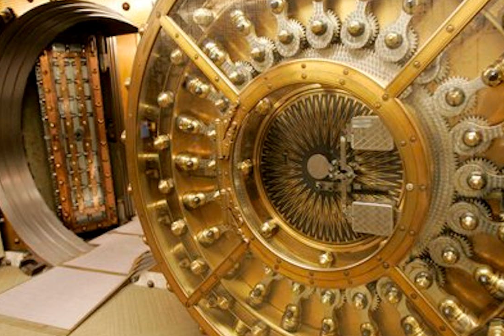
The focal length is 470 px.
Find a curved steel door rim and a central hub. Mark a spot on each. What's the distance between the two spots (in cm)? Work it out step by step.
Curved steel door rim: at (10, 120), depth ≈ 368.8 cm
Central hub: at (326, 172), depth ≈ 178.8 cm
Difference in the image plane ≈ 234.4 cm
Depth difference = 368.8 − 178.8 = 190.0 cm
Straight-line distance = √(difference in the image plane² + depth difference²) = √(234.4² + 190.0²) = 301.7 cm
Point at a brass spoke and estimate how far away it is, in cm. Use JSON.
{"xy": [199, 59], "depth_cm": 188.5}
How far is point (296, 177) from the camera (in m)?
1.871
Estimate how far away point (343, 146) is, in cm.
173.4
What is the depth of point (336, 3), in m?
1.675
